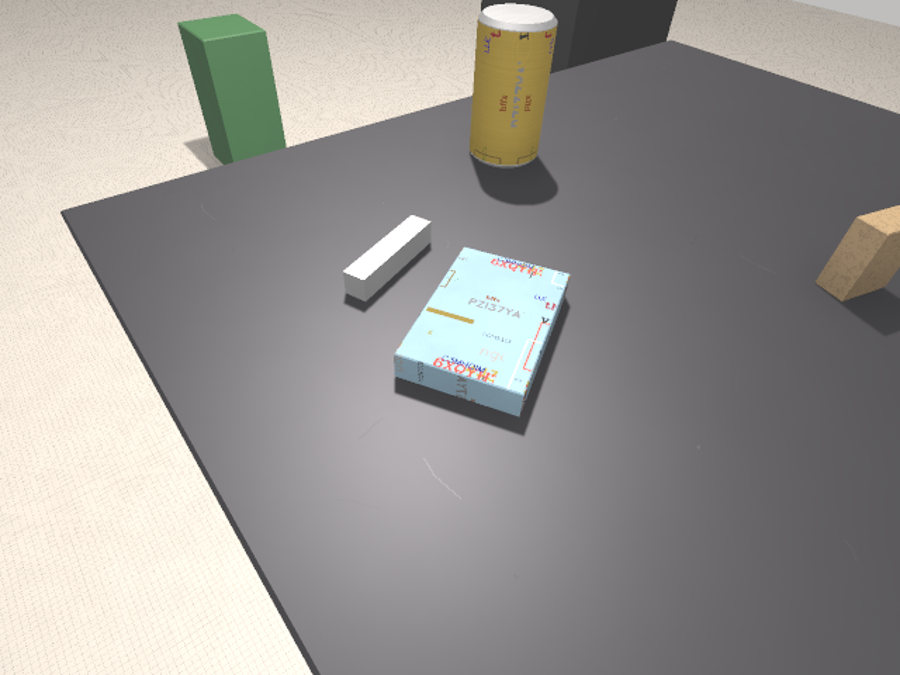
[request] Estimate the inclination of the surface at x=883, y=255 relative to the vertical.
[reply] about 0°
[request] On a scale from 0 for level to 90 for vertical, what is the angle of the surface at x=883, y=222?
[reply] about 2°
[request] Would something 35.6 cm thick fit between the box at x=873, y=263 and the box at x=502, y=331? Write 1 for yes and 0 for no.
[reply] 0
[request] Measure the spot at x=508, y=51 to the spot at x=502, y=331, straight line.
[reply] about 25.4 cm
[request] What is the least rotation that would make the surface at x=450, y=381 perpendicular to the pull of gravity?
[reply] about 90°
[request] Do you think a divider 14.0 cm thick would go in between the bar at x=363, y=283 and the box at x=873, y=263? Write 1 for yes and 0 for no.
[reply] 1
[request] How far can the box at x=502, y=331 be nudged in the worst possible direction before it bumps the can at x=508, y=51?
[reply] about 15.7 cm
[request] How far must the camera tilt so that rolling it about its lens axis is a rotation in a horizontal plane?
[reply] about 46°
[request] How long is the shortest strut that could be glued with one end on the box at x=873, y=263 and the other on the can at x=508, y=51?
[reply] about 25.7 cm
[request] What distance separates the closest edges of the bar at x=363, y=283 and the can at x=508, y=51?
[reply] about 13.3 cm
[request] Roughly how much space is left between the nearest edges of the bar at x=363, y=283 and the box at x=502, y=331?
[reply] about 3.7 cm
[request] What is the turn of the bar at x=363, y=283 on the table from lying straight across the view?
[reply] about 60°
